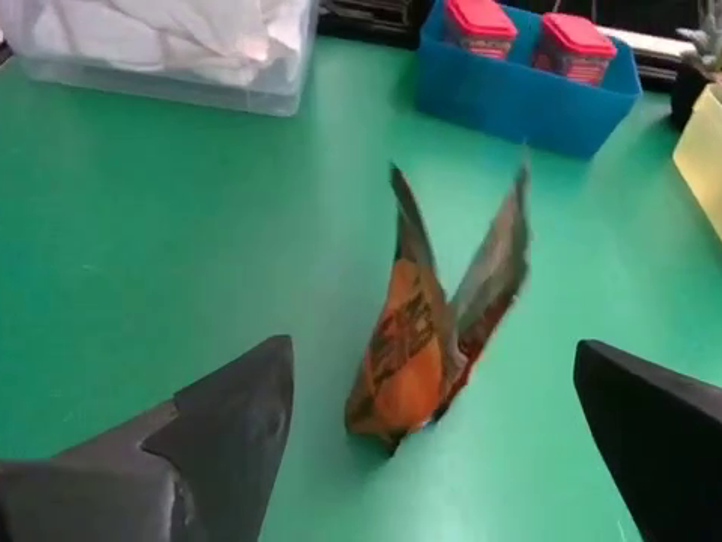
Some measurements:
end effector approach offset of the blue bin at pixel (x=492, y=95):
346 mm
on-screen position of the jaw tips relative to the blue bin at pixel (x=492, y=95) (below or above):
below
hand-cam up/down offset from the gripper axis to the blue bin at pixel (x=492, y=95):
52 mm up
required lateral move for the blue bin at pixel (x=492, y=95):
right
